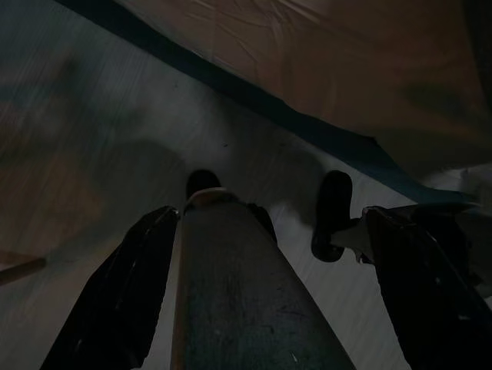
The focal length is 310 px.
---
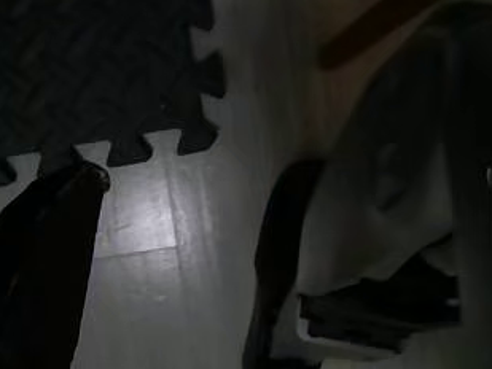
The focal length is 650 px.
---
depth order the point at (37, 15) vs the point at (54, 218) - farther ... The point at (37, 15)
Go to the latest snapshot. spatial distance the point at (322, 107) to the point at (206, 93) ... 103 millimetres
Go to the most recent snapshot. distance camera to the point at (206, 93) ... 554 millimetres
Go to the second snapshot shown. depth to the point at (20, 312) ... 80 millimetres
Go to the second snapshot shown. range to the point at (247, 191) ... 579 millimetres
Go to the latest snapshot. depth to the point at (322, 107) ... 570 millimetres
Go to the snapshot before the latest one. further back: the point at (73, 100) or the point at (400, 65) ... The point at (73, 100)
